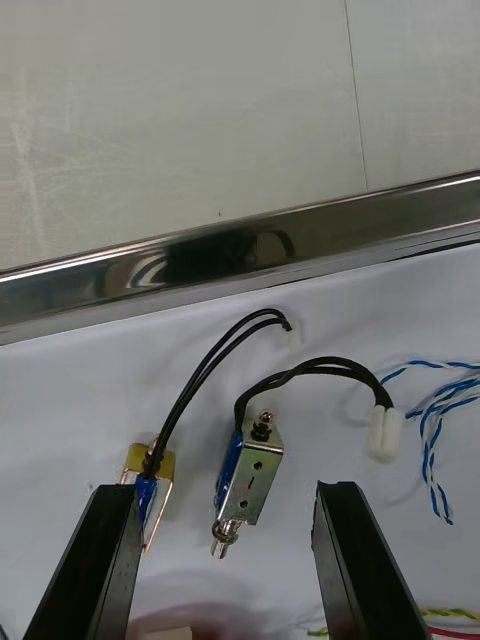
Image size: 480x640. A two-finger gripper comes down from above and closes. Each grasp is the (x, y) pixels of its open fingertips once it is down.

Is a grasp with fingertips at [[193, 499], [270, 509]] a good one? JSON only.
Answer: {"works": true}

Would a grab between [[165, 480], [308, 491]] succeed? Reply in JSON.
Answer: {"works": false, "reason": "blocked"}

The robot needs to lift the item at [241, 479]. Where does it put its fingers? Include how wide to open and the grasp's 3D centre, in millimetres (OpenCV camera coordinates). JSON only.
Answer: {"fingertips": [[192, 481], [281, 493]], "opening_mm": 32, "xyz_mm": [3, 62, 136]}

